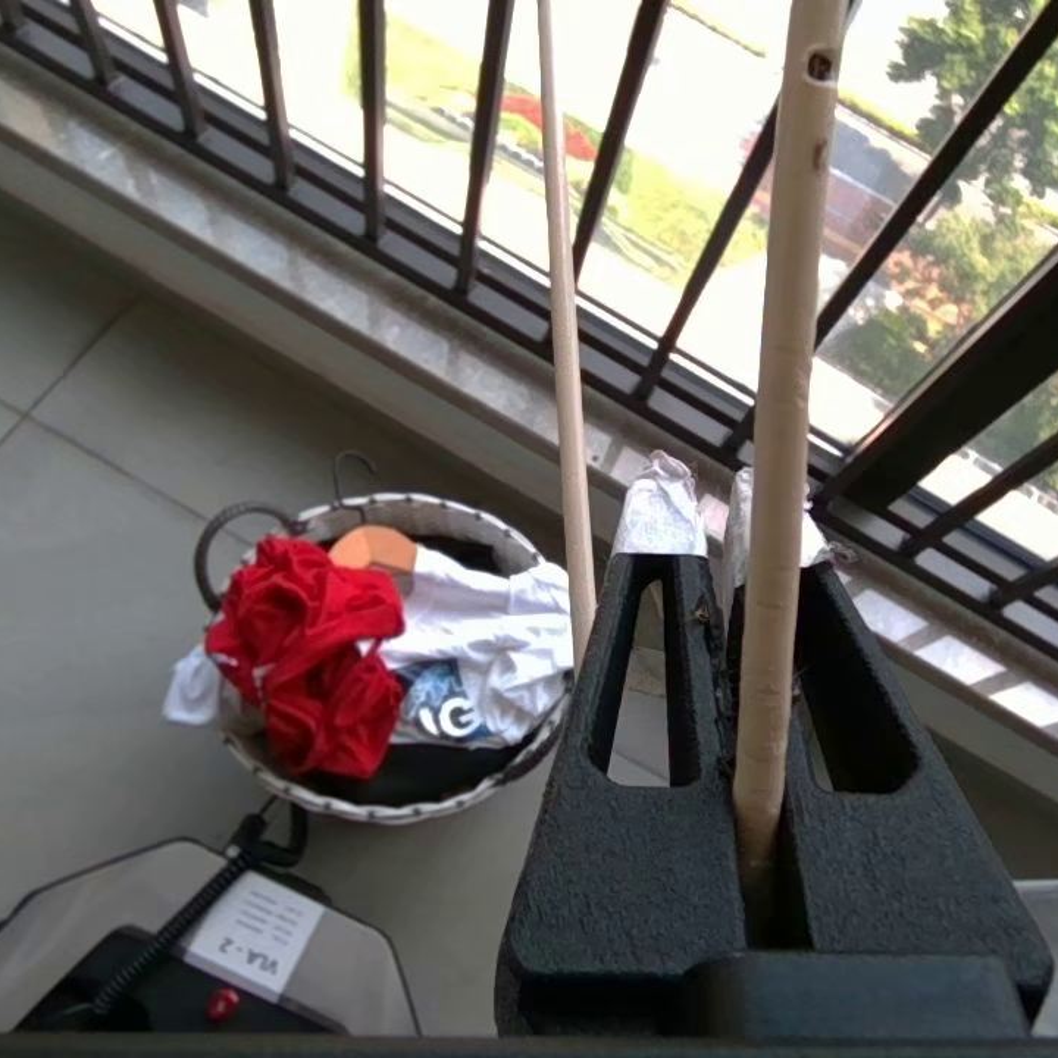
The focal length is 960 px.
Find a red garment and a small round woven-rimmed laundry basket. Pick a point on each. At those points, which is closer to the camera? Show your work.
Red garment: at (304, 607), depth ≈ 87.5 cm
Small round woven-rimmed laundry basket: at (434, 519), depth ≈ 106.8 cm
Compare the depths: 87.5 < 106.8
Closer: red garment
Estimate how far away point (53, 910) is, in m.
0.93
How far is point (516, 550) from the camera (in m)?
1.06
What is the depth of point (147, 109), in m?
1.15
